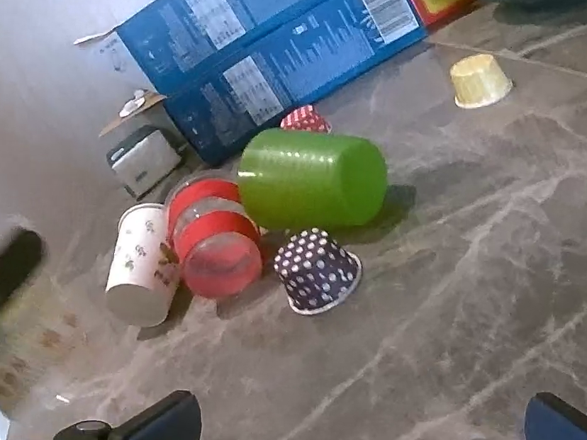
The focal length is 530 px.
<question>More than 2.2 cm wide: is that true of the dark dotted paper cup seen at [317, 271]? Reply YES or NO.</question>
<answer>YES</answer>
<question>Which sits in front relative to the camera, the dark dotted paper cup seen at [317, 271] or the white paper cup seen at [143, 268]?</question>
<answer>The dark dotted paper cup</answer>
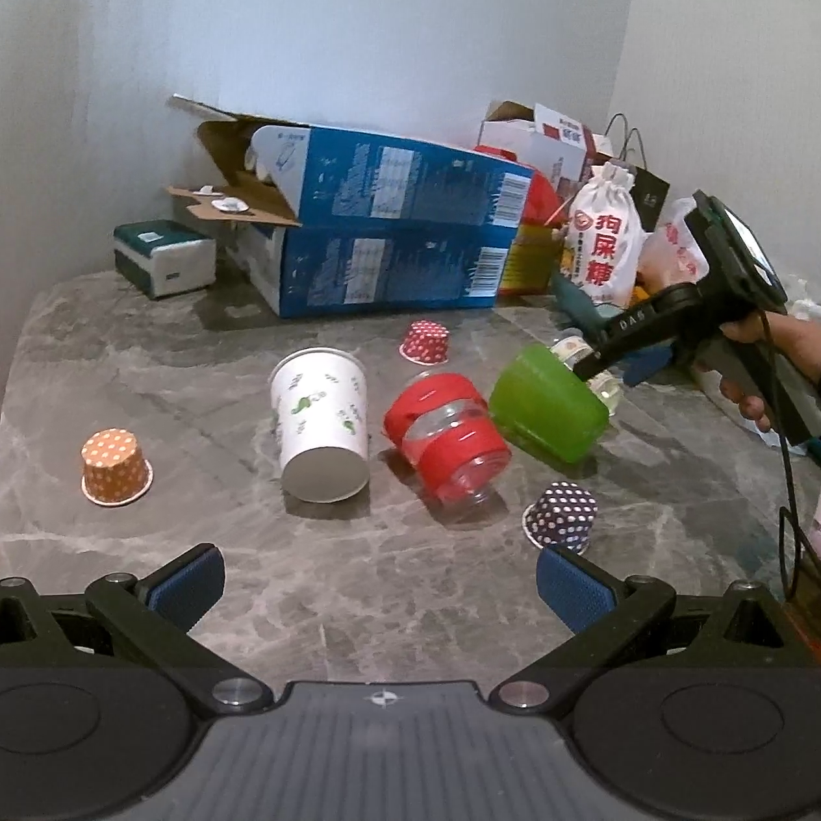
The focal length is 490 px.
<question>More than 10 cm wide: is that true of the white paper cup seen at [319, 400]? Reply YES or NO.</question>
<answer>NO</answer>
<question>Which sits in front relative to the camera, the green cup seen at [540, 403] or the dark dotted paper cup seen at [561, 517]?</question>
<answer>The dark dotted paper cup</answer>
